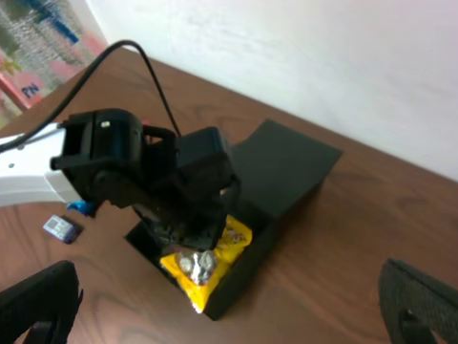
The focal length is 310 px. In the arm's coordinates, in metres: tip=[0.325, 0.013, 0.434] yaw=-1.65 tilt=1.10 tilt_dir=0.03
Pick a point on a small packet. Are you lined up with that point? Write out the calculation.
Small packet: pixel (198, 268)
Spot straight below the gripper: below the picture
Error right in the picture ~ -0.118 m
Error up in the picture ~ 0.141 m
Picture right, in the arm's axes = (cos(yaw), sin(yaw)) = (cos(-1.65), sin(-1.65)) = (-0.079, -0.997)
Picture up, in the arm's axes = (-sin(yaw), cos(yaw)) = (0.997, -0.079)
Move = error right * picture right + error up * picture up = -0.118 * (-0.079, -0.997) + 0.141 * (0.997, -0.079) = (0.150, 0.107) m
Target = tip + move = (0.325, 0.013) + (0.150, 0.107) = (0.475, 0.120) m
Length of the move = sqrt(0.150**2 + 0.107**2) = 0.184 m
Lined up (within 0.02 m)? 0.184 >= 0.02, so no
